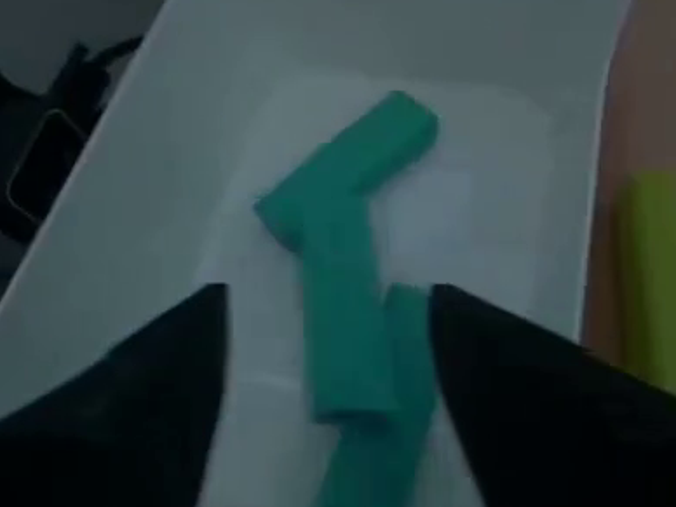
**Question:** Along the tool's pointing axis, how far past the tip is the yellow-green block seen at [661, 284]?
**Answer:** 55 millimetres

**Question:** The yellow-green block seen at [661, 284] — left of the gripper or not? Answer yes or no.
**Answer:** No

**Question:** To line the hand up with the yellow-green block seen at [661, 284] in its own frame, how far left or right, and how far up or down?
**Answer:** Right 105 millimetres, then down 25 millimetres

